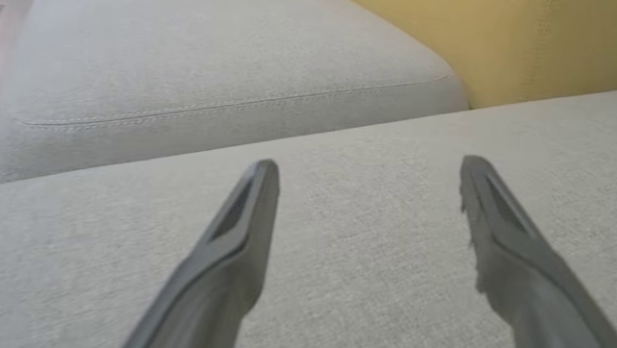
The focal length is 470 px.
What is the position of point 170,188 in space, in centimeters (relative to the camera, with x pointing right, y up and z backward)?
(-8.3, -0.9, -30.1)

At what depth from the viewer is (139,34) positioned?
0.578 meters

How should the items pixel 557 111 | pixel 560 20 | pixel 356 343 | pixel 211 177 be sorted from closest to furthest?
pixel 356 343, pixel 211 177, pixel 557 111, pixel 560 20

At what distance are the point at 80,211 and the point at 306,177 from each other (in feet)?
0.431

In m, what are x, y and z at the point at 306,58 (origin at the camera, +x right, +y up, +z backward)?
(-0.002, 0.140, -0.562)

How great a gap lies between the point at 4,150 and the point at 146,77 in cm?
14.4

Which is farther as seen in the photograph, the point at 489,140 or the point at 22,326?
the point at 489,140

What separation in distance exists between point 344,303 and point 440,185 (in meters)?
0.118

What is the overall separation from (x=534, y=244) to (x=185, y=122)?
1.463 ft

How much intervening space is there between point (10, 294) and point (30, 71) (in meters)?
0.376

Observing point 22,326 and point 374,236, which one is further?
point 374,236

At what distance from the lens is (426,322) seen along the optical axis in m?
0.203

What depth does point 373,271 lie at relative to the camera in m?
0.229

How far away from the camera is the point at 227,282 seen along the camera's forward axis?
7.9 cm

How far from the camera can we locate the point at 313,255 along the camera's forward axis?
24.0cm

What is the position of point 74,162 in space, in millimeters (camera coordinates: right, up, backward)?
(-214, 11, -458)

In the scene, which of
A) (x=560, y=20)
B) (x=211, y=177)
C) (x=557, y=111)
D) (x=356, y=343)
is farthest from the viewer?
(x=560, y=20)

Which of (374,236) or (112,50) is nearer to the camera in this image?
(374,236)

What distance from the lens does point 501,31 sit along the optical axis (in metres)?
0.590

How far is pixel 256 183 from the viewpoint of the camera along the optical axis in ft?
0.317

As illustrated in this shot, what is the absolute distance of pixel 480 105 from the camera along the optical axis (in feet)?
2.156

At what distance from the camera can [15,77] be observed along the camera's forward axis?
1.715 feet

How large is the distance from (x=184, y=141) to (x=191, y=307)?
431 millimetres
